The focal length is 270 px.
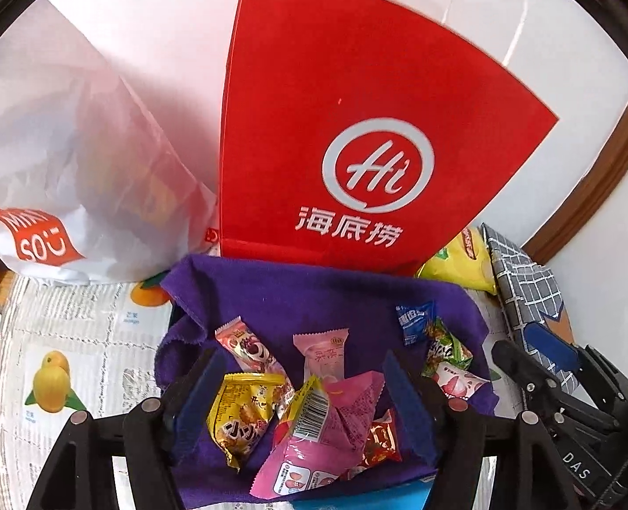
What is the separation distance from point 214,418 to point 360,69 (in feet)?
0.77

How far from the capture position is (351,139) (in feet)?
0.54

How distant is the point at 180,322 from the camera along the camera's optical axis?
196 mm

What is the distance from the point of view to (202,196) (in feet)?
0.87

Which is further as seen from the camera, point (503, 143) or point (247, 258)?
point (247, 258)

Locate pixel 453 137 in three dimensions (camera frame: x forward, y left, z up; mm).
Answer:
(158, -97, 84)

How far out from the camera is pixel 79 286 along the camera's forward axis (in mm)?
210

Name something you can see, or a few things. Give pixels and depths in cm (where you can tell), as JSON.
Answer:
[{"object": "yellow packet", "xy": [243, 419], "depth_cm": 15.2}, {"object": "pale pink sachet", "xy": [322, 357], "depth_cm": 22.1}, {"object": "white shopping bag", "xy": [67, 172]}, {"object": "purple cloth", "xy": [309, 300], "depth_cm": 27.4}, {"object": "red paper bag", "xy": [353, 150], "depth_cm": 17.2}, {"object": "small red packet", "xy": [382, 441], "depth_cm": 18.5}]

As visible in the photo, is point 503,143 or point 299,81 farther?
point 503,143

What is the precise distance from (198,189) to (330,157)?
0.15 metres

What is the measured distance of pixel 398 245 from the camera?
25.3 centimetres

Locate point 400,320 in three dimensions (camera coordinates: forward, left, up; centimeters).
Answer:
(28.3, -9.7, -7.1)

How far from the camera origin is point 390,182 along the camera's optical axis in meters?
0.19

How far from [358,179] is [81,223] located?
0.656 feet

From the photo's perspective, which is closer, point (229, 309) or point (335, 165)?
point (335, 165)

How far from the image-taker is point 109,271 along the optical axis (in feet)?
0.62

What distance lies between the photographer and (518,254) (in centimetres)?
45.4

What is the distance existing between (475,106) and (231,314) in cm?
26.4
